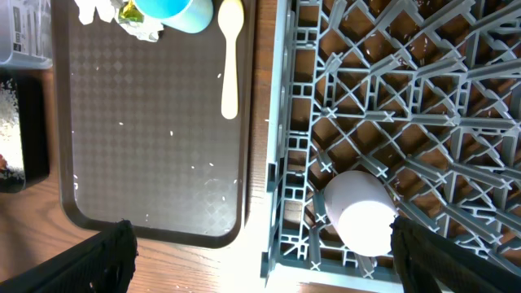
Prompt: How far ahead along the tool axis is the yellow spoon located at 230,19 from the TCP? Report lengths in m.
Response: 0.307 m

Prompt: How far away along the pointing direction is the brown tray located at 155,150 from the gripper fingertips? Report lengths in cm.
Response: 27.9 cm

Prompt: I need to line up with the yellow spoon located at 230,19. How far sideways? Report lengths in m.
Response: 0.037 m to the left

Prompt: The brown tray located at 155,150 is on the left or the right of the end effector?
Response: left

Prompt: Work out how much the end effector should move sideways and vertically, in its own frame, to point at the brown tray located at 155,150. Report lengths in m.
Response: 0.154 m to the left; 0.099 m down

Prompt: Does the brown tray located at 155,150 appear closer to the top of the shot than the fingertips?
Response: yes

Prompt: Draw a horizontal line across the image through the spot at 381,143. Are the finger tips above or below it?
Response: below

